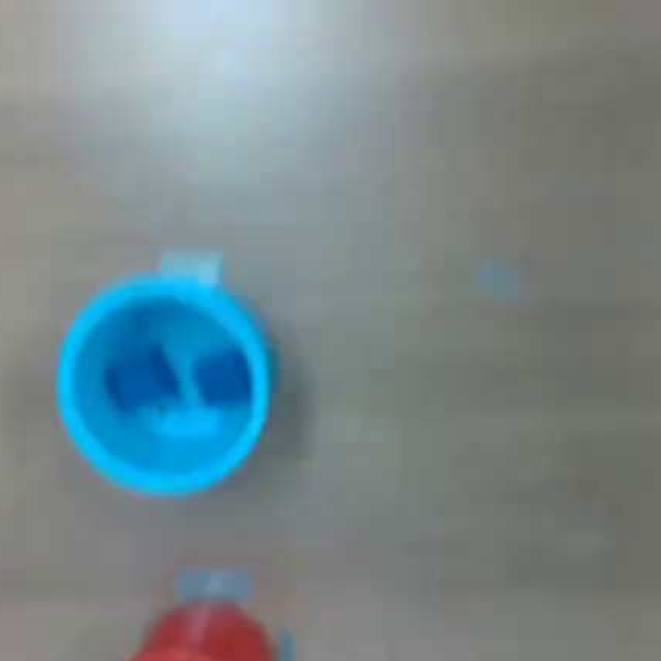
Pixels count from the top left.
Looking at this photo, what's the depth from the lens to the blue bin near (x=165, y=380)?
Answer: That's 49 cm.
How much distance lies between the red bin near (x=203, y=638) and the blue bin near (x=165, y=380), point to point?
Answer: My estimate is 13 cm.
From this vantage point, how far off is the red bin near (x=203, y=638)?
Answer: I'd estimate 48 cm.
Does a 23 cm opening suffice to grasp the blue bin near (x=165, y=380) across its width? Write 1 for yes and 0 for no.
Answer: 1
